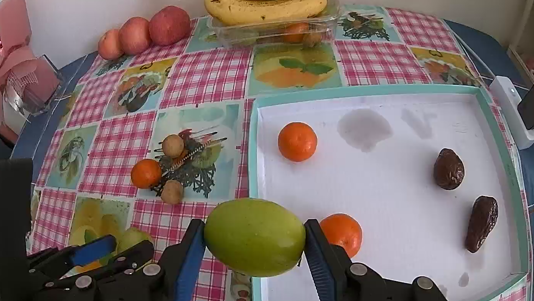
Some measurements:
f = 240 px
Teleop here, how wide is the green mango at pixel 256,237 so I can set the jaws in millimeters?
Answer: About 48 mm.
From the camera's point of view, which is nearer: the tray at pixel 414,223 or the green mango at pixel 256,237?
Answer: The green mango is closer.
